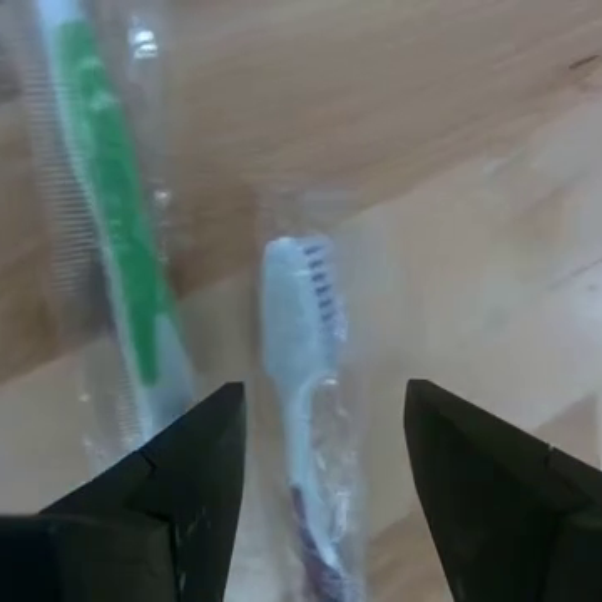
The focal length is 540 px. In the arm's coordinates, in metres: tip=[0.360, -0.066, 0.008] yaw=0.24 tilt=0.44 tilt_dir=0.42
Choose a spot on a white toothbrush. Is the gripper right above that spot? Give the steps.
White toothbrush: pixel (296, 358)
Where the gripper would land: (321, 391)
Error right in the picture ≈ -0.005 m
Error up in the picture ≈ 0.007 m
Picture right, in the arm's axes = (cos(yaw), sin(yaw)) = (cos(0.24), sin(0.24)) = (0.971, 0.238)
Picture up, in the arm's axes = (-sin(yaw), cos(yaw)) = (-0.238, 0.971)
Move = error right · picture right + error up · picture up = -0.005 · (0.971, 0.238) + 0.007 · (-0.238, 0.971) = (-0.007, 0.006) m
Goal = tip + move = (0.360, -0.066) + (-0.007, 0.006) = (0.353, -0.060) m
Distance to move = √((-0.007)² + 0.006²) = 0.009 m
Lined up (within 0.02 m)? 0.009 < 0.02, so yes
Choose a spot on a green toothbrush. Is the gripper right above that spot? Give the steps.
Green toothbrush: pixel (121, 236)
Where the gripper would land: (321, 391)
Error right in the picture ≈ -0.037 m
Error up in the picture ≈ 0.034 m
Picture right, in the arm's axes = (cos(yaw), sin(yaw)) = (cos(0.24), sin(0.24)) = (0.971, 0.238)
Picture up, in the arm's axes = (-sin(yaw), cos(yaw)) = (-0.238, 0.971)
Move = error right · picture right + error up · picture up = -0.037 · (0.971, 0.238) + 0.034 · (-0.238, 0.971) = (-0.044, 0.024) m
Goal = tip + move = (0.360, -0.066) + (-0.044, 0.024) = (0.316, -0.042) m
Distance to move = √((-0.044)² + 0.024²) = 0.050 m
Lined up (within 0.02 m)? 0.050 ≥ 0.02, so no
